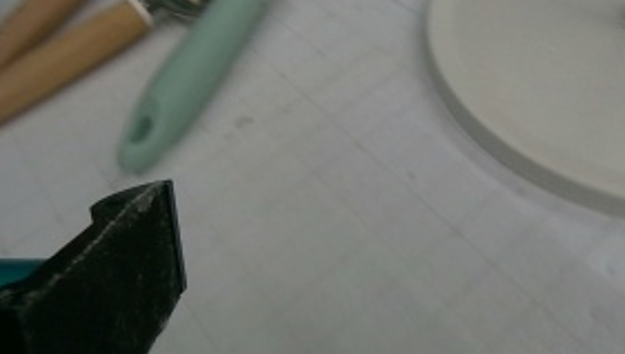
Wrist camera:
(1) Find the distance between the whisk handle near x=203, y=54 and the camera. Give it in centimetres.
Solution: 23.1 centimetres
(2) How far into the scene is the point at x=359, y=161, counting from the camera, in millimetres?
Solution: 209 millimetres
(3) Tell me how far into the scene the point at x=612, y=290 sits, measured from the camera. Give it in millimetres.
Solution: 160 millimetres
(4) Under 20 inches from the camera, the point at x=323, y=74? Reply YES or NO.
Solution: YES
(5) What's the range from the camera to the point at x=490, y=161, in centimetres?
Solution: 19.8 centimetres
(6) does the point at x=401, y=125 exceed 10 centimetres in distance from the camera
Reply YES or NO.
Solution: YES
